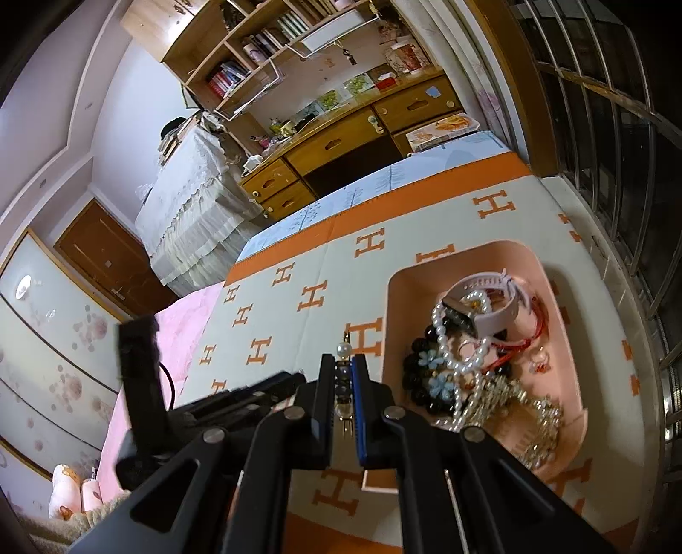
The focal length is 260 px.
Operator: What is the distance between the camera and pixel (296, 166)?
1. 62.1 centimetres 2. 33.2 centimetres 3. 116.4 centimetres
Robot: 3.
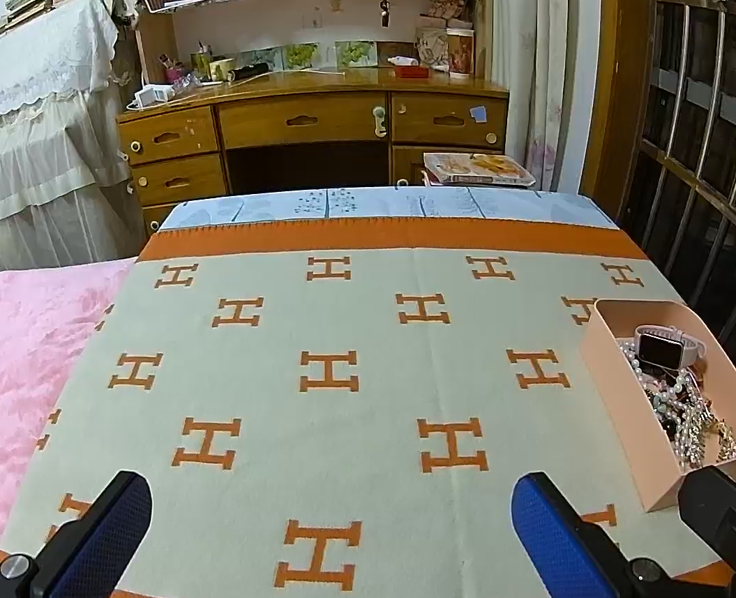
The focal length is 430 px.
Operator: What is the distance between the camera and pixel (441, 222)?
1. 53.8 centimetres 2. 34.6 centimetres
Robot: 1.
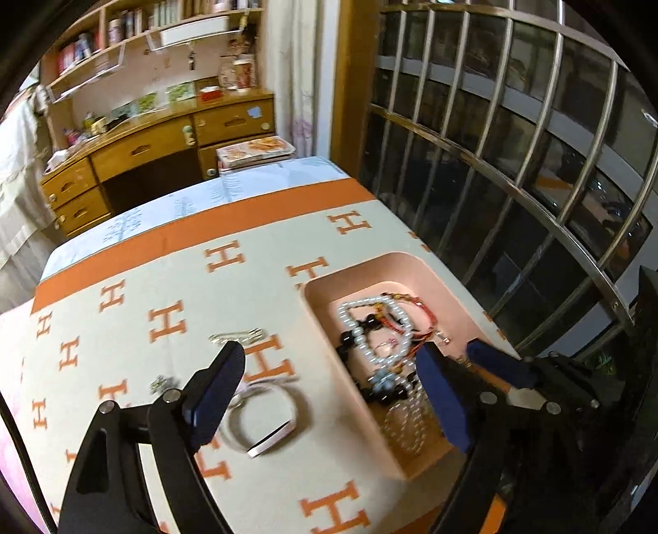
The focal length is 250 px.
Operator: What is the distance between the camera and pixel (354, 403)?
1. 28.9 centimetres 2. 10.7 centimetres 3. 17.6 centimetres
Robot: 3.
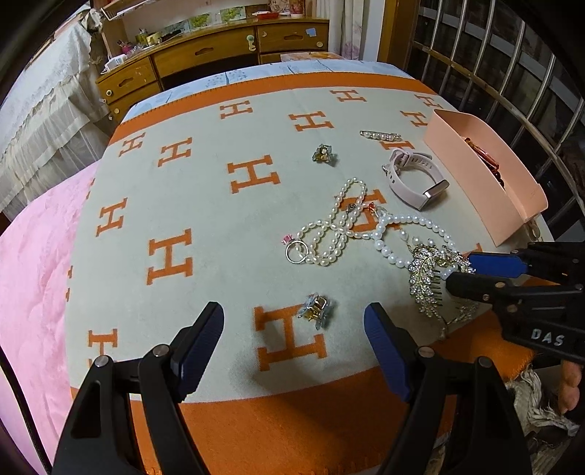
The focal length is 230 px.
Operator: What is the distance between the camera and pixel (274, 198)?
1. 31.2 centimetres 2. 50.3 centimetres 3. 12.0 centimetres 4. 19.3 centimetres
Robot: 4.
